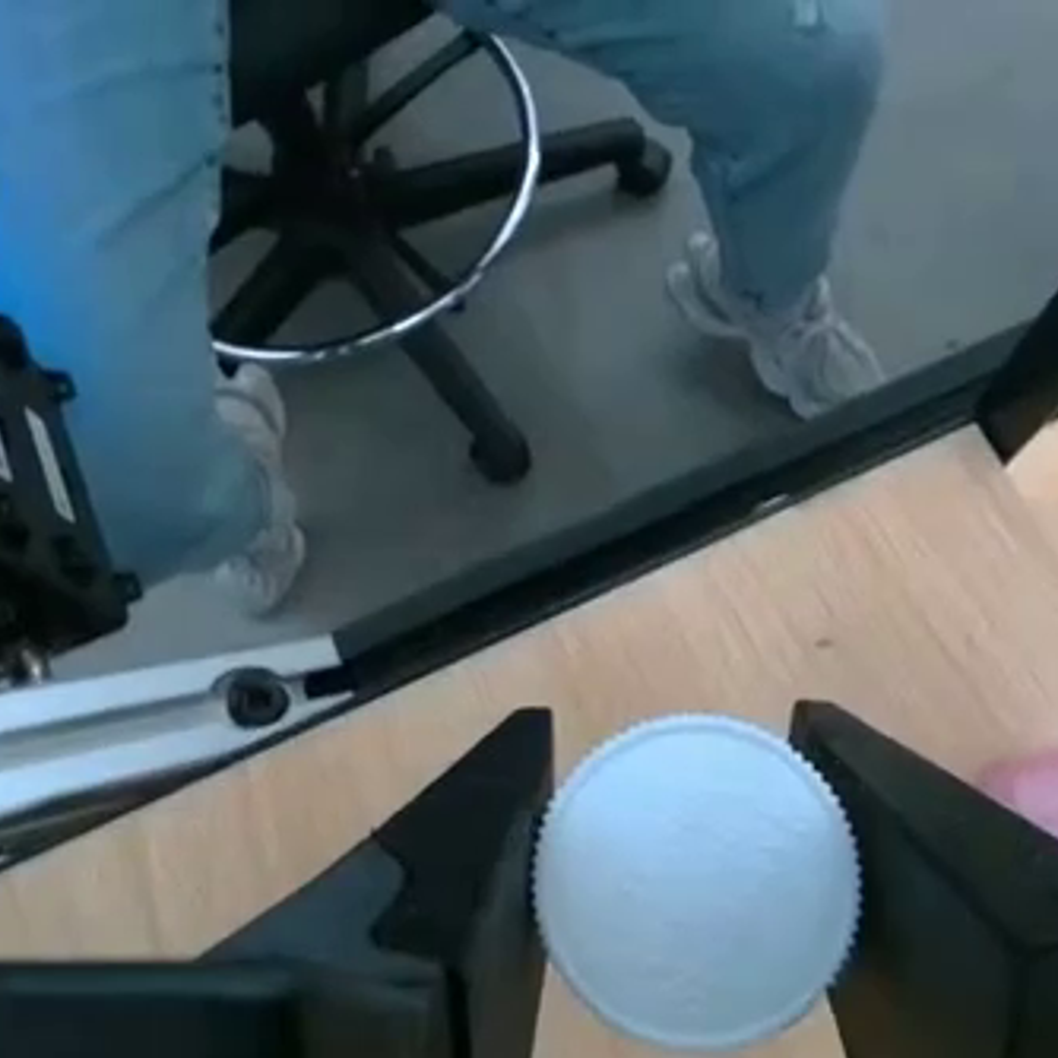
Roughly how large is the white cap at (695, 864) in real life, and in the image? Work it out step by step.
True span ≈ 2.6 cm
Opposite edges: (695, 717), (695, 1050)
Apparent span = 1050 - 717 = 333 px
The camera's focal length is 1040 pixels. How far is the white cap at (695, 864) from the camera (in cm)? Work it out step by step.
Depth = focal length × true span / apparent span = 1040 × 2.6 / 333 = 8.1 cm
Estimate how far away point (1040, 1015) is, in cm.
5.8
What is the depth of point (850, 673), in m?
0.15
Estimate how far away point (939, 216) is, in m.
1.04
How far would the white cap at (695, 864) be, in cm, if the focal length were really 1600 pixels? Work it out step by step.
Depth = focal length × true span / apparent span = 1600 × 2.6 / 333 = 12.5 cm
